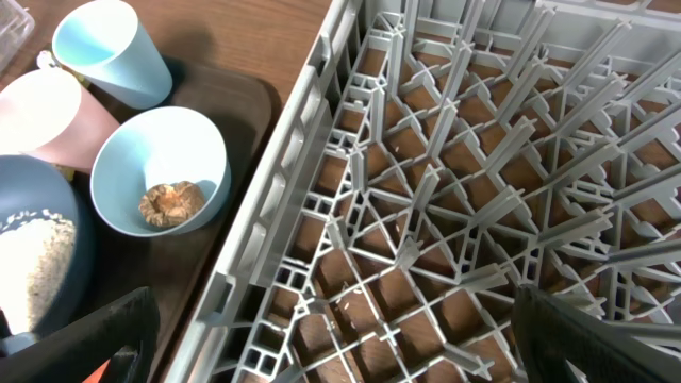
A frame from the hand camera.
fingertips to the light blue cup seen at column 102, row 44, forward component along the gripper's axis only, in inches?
Still 11.4 in.
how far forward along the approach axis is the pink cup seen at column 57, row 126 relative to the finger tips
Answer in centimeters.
Estimated 20.6 cm.
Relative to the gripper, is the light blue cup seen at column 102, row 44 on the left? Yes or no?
Yes.
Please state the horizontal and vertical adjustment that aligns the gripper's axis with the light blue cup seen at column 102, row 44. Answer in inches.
Go 9.1 in to the left and 2.4 in up.
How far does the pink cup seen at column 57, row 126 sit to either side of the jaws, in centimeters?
It comes to 23.3 cm to the left.
